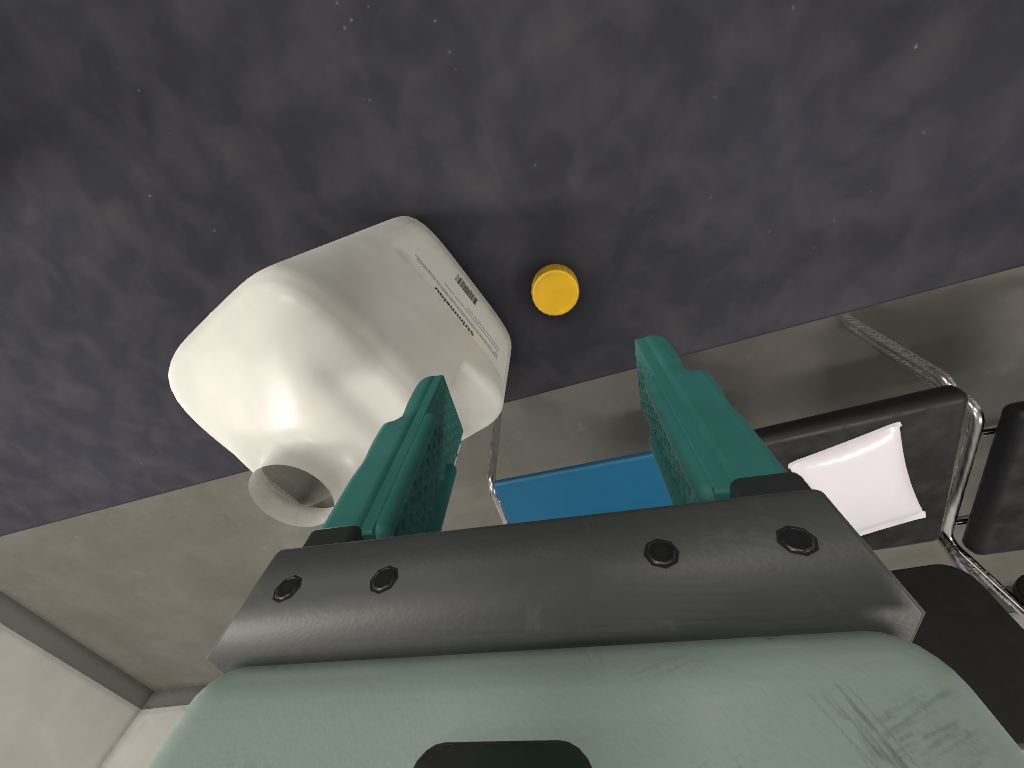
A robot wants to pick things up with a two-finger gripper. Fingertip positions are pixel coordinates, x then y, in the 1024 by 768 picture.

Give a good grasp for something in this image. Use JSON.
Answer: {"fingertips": [[531, 268], [576, 307]]}

